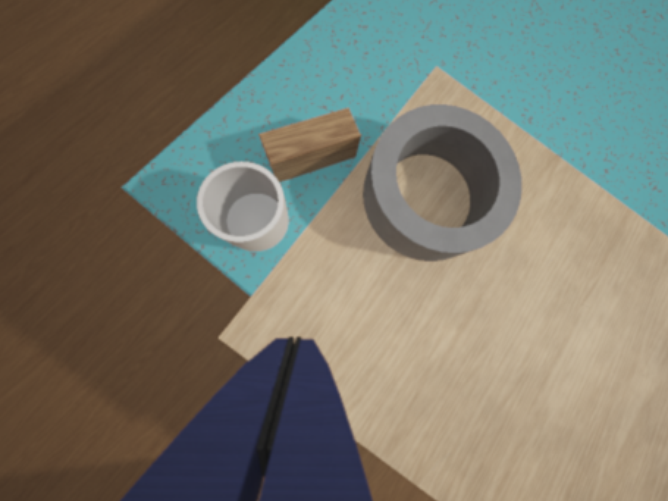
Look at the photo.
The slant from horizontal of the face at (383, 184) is 0 degrees.
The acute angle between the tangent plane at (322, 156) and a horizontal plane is 89 degrees.
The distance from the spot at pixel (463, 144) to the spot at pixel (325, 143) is 0.107 m.
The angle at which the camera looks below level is 81 degrees.
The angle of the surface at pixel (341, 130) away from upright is 90 degrees.
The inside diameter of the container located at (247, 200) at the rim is 0.046 m.
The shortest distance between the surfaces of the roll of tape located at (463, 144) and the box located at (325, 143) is 0.014 m.
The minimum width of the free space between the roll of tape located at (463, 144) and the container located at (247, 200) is 0.059 m.
